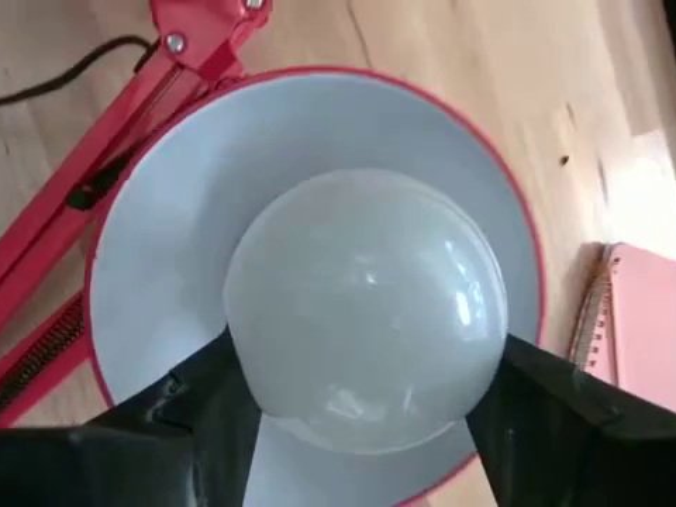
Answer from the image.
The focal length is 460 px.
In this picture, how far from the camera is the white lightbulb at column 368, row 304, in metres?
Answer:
0.078
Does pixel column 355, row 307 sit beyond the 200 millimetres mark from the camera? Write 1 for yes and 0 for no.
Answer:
0
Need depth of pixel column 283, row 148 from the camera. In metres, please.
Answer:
0.121
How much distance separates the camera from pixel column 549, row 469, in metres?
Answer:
0.068
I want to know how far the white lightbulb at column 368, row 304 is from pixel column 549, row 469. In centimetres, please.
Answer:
3.6
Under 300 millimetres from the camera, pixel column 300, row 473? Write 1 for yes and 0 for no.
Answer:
1
